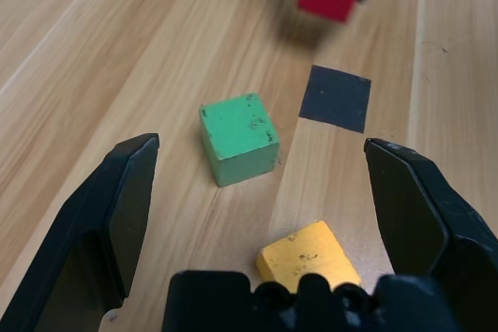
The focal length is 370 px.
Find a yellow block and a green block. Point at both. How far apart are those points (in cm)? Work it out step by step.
Yellow block: pixel (311, 249), depth ~ 18.3 cm
Green block: pixel (241, 142), depth ~ 21.5 cm
Gap across the image ~ 6.3 cm
Depth gap = 21.5 - 18.3 = 3.2 cm
Distance = sqrt(gap across the image**2 + depth gap**2) = sqrt(6.3**2 + 3.2**2) = 7.1 cm
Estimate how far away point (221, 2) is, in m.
0.339
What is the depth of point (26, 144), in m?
0.255
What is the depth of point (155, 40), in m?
0.311
